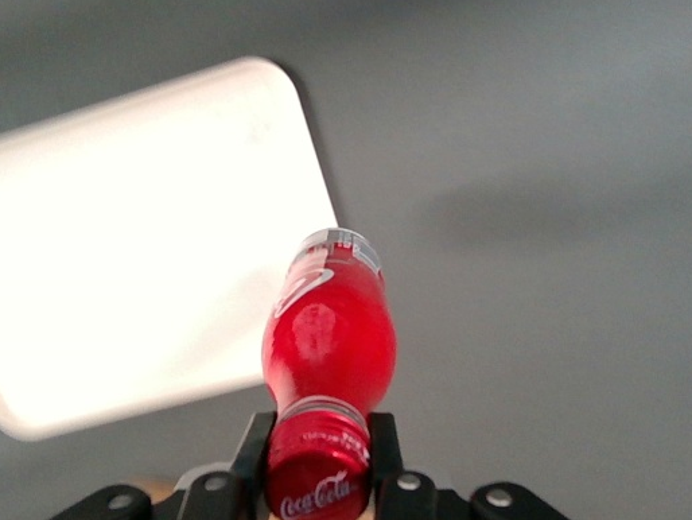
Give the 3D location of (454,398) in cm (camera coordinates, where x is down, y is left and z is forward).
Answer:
(13.2, -10.4, 49.4)

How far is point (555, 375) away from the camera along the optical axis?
48.5 centimetres

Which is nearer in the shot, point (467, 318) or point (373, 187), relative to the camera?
point (373, 187)

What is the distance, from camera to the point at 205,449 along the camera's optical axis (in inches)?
20.34

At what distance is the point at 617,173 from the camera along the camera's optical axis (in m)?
0.43

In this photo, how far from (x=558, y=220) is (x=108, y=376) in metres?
0.43

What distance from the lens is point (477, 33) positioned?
400 mm

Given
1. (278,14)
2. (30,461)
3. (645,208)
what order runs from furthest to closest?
1. (30,461)
2. (645,208)
3. (278,14)

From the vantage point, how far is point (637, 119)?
0.42 metres

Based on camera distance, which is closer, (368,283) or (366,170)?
(368,283)

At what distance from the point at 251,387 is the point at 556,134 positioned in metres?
0.35

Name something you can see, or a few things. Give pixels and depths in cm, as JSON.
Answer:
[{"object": "cream-pink tray", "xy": [88, 276], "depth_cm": 46.1}, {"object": "coke bottle", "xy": [325, 345], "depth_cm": 16.8}]

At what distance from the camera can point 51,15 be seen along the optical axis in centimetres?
40.0

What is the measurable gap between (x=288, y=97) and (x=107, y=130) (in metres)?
0.15

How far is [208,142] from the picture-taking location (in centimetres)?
42.5

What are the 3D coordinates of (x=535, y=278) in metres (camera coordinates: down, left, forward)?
(0.016, -0.168, 0.457)

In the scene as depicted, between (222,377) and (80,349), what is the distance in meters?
0.14

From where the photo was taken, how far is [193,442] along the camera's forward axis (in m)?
0.52
